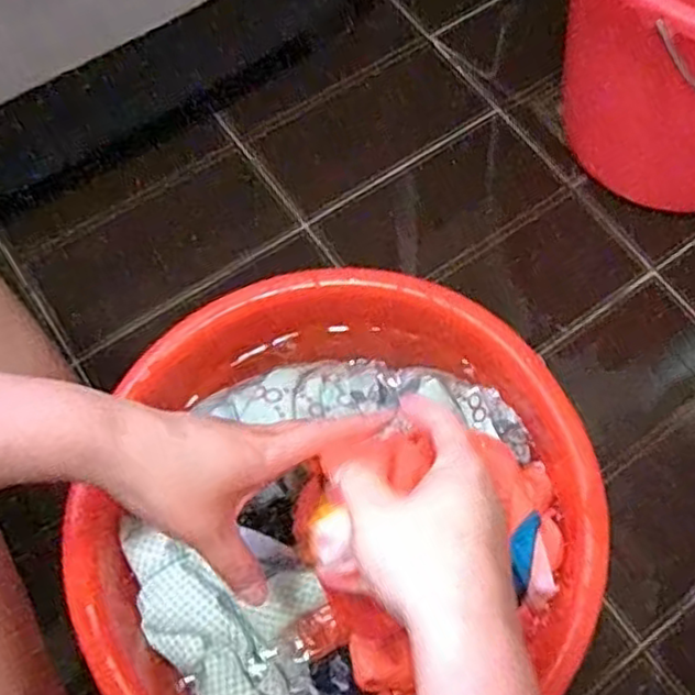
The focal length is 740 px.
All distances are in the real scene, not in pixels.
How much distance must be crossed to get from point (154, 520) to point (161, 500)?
11mm

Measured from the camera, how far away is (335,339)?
589 millimetres

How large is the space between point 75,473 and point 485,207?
0.694 m

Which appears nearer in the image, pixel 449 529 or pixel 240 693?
pixel 449 529

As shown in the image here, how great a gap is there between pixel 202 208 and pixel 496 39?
0.550 m

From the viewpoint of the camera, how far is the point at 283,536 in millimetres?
534

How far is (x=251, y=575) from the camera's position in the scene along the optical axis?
0.418 m

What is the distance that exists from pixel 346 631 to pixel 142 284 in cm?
65.6

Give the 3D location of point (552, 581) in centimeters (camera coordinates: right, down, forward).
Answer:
(14.0, 16.0, 48.6)

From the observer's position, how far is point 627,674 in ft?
2.269

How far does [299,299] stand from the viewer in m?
0.554

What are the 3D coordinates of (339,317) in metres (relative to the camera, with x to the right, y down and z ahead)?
(-0.004, -0.023, 0.581)

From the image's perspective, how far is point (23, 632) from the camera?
1.611ft

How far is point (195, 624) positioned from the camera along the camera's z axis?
0.503 metres

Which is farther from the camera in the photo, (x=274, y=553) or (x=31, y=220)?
(x=31, y=220)

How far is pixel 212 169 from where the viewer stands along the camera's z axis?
3.225 ft

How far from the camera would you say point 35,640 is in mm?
496

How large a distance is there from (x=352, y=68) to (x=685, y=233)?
0.486m

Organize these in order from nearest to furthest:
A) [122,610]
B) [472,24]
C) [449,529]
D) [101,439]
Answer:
1. [449,529]
2. [101,439]
3. [122,610]
4. [472,24]

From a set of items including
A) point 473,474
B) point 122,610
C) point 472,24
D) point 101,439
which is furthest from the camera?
point 472,24

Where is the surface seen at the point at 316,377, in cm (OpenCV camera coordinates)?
(-2.2, 2.3, 57.2)

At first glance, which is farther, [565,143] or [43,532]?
[565,143]

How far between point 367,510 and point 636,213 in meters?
0.732
